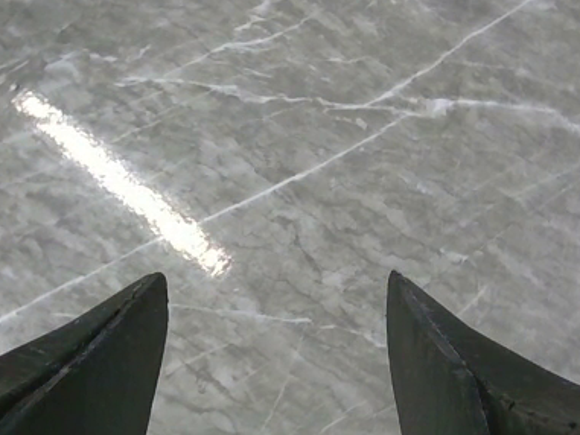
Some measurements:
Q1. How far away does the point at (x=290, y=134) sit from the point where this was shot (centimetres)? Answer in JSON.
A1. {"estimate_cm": 39.2}

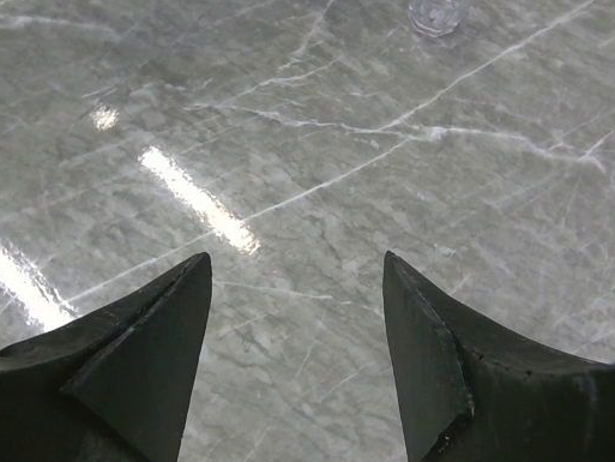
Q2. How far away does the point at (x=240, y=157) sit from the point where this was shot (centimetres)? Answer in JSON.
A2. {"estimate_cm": 38.9}

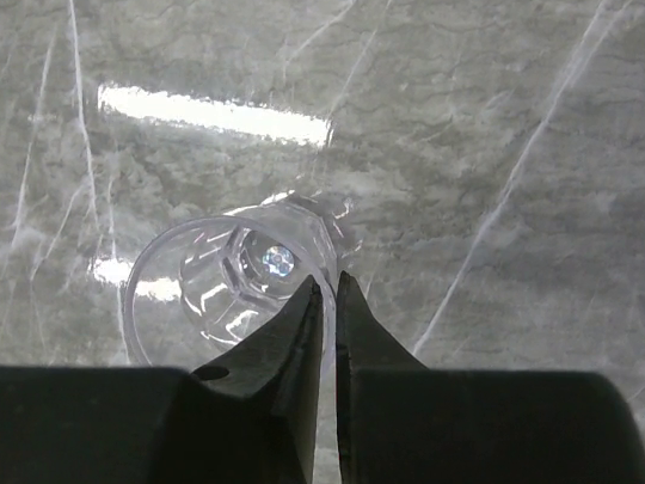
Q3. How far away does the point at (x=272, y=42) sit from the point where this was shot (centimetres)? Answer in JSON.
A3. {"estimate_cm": 18.7}

